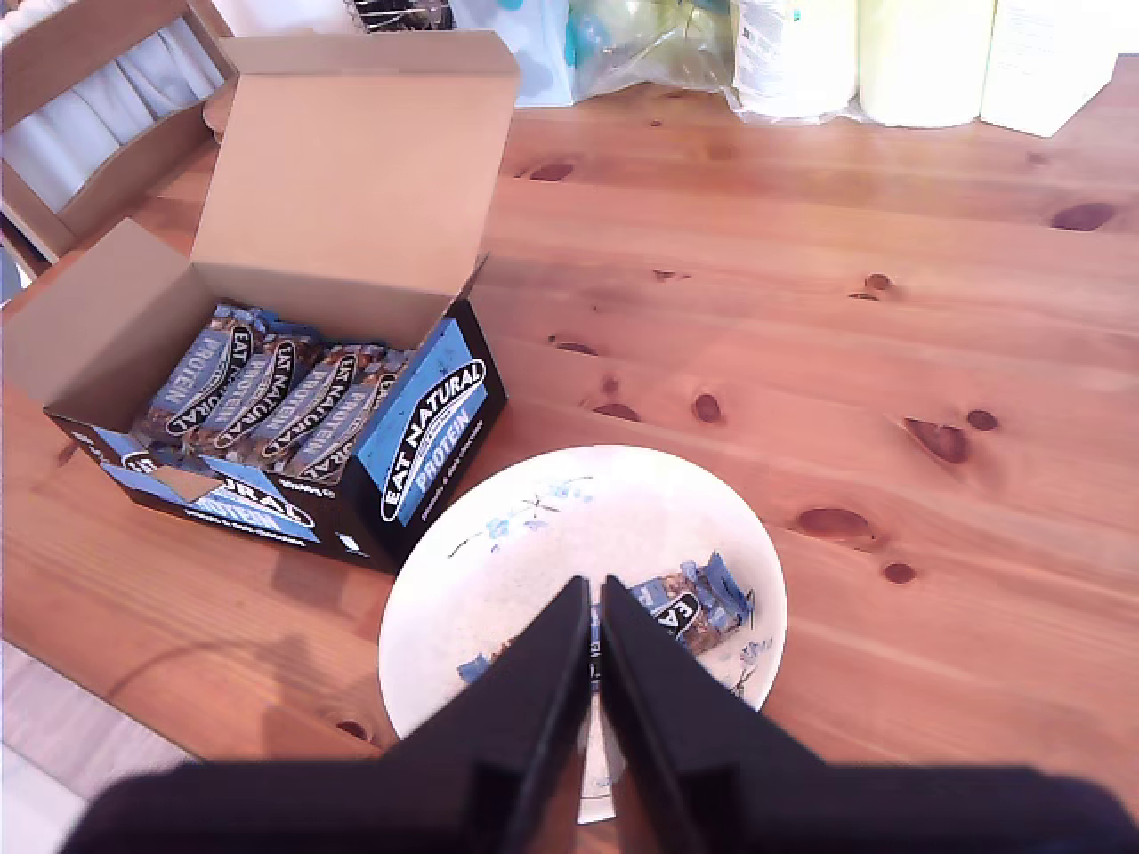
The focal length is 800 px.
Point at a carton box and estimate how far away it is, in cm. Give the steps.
Position in the image: (353, 185)
Endpoints: (153, 507), (508, 55)
Size in pixels = √((508 − 153)² + (507 − 55)²) = 575 px
Physical size ≈ 35.8 cm
Depth = focal length × physical size / size in pixels = 800 × 35.8 / 575 = 49.8 cm
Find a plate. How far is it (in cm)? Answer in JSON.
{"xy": [598, 511], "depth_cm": 44.3}
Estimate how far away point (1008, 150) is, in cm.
59.2
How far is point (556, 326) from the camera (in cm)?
57.5
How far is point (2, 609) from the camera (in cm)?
51.3
